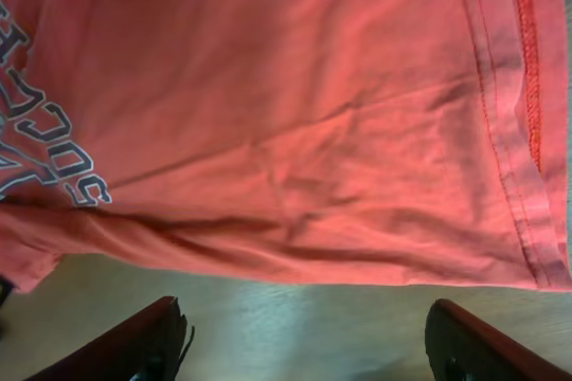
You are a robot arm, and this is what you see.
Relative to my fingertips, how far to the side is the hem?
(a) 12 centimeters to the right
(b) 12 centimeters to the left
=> (a) 12 centimeters to the right
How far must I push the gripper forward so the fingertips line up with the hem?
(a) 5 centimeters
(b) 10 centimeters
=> (b) 10 centimeters
